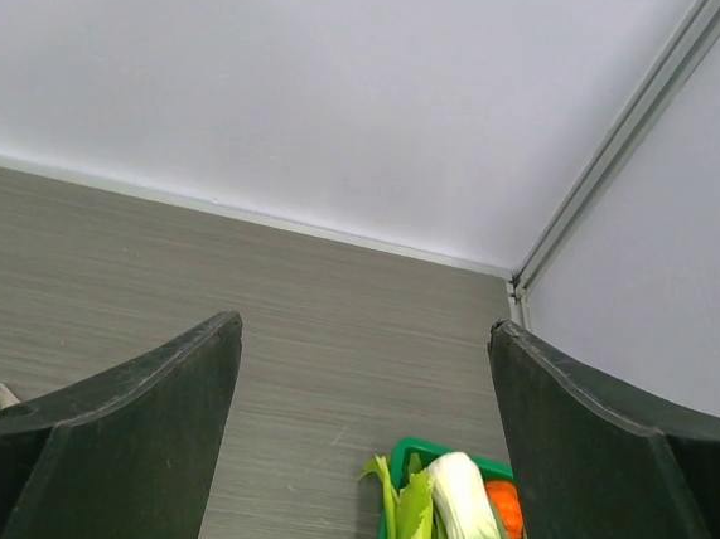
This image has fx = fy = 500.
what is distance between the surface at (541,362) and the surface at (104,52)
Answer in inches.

27.9 in

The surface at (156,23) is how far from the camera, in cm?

59.7 cm

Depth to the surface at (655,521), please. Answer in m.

0.063 m

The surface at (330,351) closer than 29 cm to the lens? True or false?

false

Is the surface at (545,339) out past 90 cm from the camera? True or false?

false

